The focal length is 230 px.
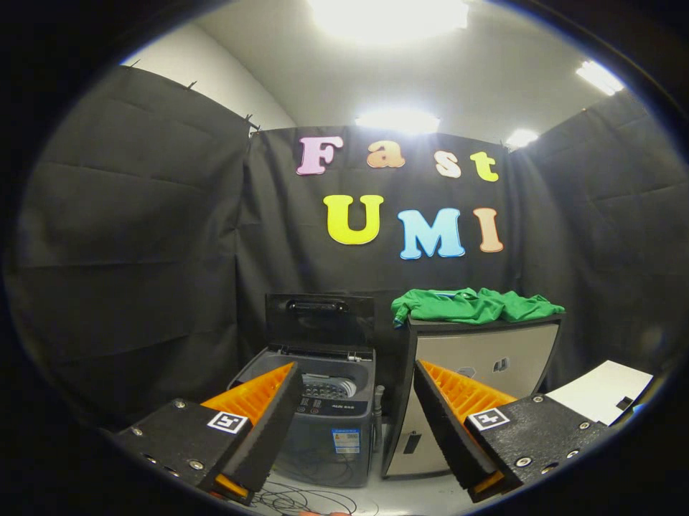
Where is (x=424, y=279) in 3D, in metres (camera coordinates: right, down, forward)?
(0.420, 0.131, 1.184)

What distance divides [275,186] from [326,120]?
1985mm

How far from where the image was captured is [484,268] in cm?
115.1

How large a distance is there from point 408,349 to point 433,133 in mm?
1560

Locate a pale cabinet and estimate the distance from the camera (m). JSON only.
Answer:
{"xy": [495, 362], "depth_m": 0.379}

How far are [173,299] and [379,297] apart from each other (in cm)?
96.9

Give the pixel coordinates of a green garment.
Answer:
[474,306]

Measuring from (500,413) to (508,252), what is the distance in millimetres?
1424

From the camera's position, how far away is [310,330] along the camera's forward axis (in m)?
0.718

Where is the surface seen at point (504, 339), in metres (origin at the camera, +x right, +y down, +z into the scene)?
(0.328, 0.191, 0.374)

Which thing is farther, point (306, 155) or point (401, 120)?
point (401, 120)

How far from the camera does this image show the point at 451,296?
0.585 m

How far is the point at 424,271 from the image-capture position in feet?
3.906

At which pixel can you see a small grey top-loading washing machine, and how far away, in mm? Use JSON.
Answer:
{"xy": [330, 412], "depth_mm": 429}

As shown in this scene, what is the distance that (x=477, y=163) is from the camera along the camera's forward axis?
4.117 feet

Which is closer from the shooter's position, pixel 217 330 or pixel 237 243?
pixel 217 330

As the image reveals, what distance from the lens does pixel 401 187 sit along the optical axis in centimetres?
126.5

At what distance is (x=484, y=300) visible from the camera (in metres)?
0.410

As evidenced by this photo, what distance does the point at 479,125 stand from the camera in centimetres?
207.9

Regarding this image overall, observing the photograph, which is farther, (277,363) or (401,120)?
(401,120)
